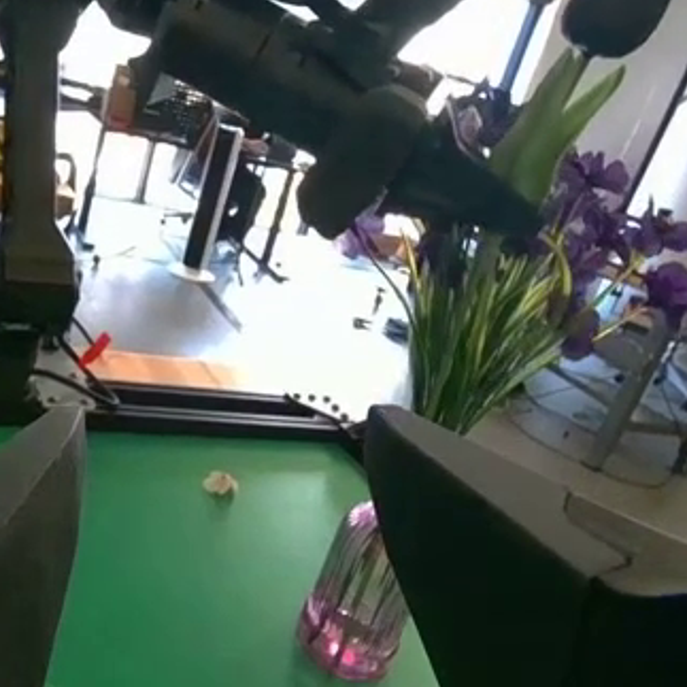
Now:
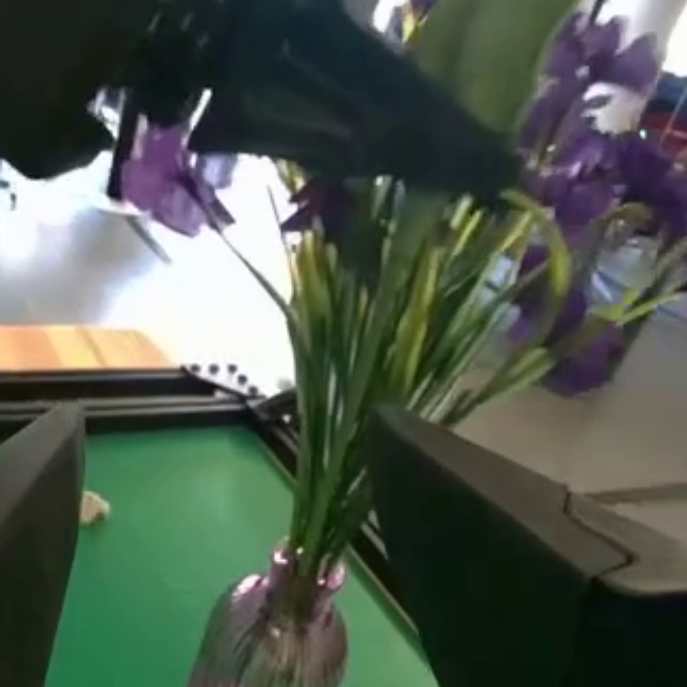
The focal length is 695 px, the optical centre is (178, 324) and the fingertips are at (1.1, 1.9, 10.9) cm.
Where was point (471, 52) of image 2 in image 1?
[520, 162]
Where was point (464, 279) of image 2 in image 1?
[510, 305]
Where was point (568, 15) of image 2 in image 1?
[570, 146]
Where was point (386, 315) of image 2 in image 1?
[463, 324]
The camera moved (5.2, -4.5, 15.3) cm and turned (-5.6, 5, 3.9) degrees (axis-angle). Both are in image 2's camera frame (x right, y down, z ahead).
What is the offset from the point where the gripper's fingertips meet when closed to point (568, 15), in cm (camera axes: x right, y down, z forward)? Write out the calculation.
In image 1: (570, 146)
Lens distortion: small
With the camera's turn undone = (570, 146) rotated by (5.6, -5, -3.9) degrees = (490, 57)
Shift in x = 490 - 568 = -78 px
Pixels from centre = 490 - 178 = 312 px
Depth = (focal length * move right - pixels from centre * move ahead) / shift = (695 * 5.2 - 312 * 15.3) / (-78) = (3614 - 4773.6) / (-78) = -1159.6 / (-78) = 14.9 cm
Right of the camera ≈ 8.5 cm
Down from the camera ≈ -6.7 cm
Offset = (right, down, depth) - fingertips = (8.5, -6.7, 14.9) - (1.1, 1.9, 10.9) = (7.4, -8.6, 4.0) cm
Between the fingers? no
